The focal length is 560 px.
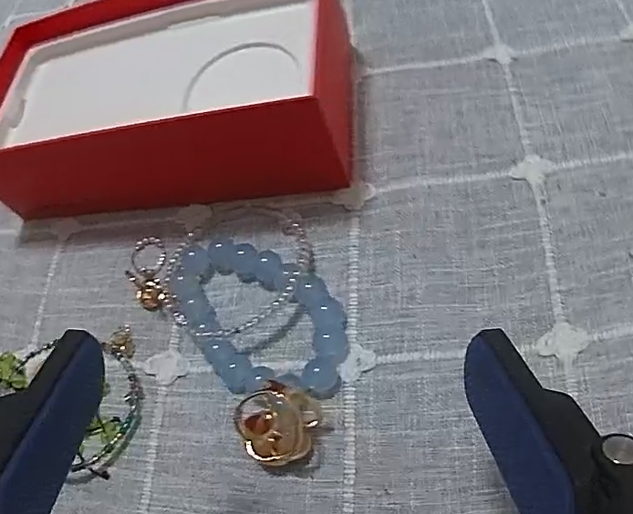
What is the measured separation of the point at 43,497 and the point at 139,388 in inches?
5.18

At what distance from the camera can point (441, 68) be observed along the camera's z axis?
0.807 feet

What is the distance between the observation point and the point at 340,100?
8.70 inches

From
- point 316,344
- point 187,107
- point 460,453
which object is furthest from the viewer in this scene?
point 187,107

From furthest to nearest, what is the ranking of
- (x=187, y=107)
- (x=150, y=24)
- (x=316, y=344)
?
(x=150, y=24) > (x=187, y=107) > (x=316, y=344)

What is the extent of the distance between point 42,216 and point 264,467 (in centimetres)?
17.5

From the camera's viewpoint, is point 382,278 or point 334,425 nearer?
point 334,425

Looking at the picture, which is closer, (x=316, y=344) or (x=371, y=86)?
(x=316, y=344)

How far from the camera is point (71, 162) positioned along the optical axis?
0.22 m

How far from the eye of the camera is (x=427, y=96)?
0.787 feet

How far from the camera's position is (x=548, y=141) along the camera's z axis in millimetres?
211

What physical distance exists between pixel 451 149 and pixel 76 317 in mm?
177

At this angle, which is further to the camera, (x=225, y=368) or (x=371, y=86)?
(x=371, y=86)

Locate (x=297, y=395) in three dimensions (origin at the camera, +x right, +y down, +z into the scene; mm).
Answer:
(-6, 48, 188)

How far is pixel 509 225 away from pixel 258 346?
0.10 m

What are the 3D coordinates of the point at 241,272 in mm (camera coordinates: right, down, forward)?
(-29, 6, 216)

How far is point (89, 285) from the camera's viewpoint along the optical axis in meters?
0.24

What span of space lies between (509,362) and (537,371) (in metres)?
0.08

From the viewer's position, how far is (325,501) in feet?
0.56

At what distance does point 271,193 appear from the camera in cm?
23.4

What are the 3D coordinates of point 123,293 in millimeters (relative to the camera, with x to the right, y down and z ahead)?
(-83, 17, 232)

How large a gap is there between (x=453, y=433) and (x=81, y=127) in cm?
20.4

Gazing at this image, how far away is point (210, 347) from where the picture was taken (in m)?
0.21
